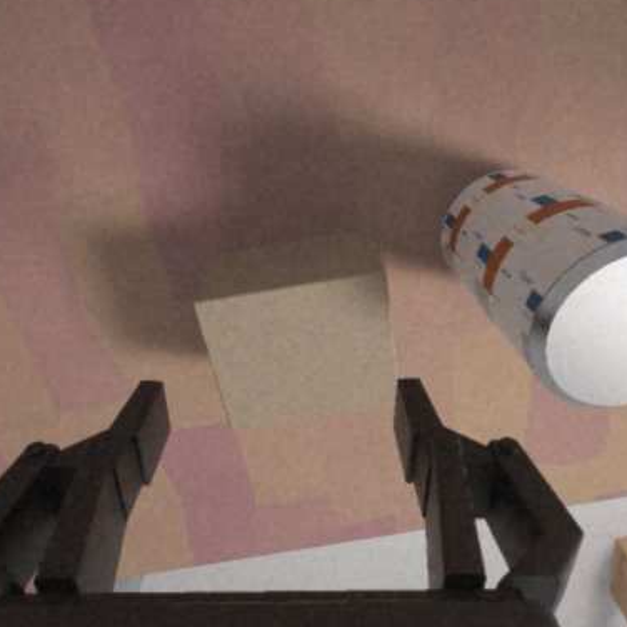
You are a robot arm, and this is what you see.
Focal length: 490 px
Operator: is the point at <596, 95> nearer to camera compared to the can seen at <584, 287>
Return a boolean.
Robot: false
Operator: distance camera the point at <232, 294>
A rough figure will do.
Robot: approximately 217 mm
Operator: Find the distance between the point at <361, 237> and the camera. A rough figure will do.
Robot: approximately 257 mm
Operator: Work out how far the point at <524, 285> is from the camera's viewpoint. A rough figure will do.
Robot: approximately 174 mm
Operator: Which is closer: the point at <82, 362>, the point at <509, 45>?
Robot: the point at <509, 45>
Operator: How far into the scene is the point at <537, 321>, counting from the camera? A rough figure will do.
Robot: approximately 164 mm
